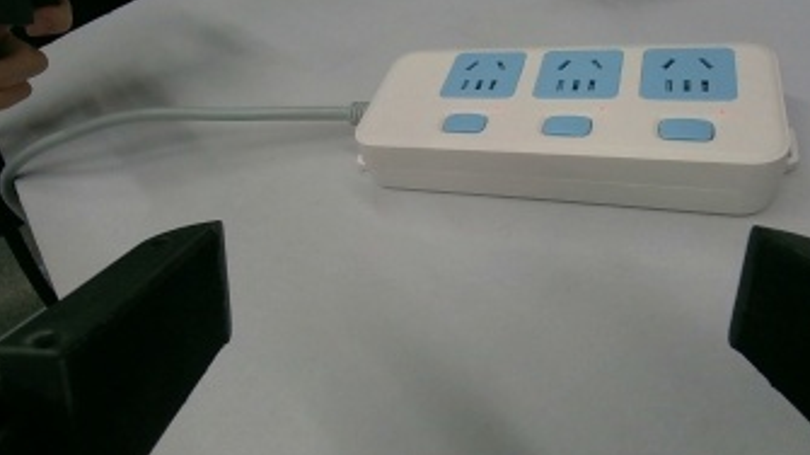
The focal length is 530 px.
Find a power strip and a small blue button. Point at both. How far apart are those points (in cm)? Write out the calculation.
Power strip: at (629, 127), depth ≈ 19.6 cm
Small blue button: at (680, 129), depth ≈ 18.9 cm
Gap across the image ≈ 1.6 cm
Depth gap = 19.6 − 18.9 = 0.7 cm
Total distance = √(gap across the image² + depth gap²) = √(1.6² + 0.7²) = 1.7 cm
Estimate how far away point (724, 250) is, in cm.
18.4
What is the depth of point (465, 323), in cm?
19.0
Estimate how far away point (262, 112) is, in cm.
27.7
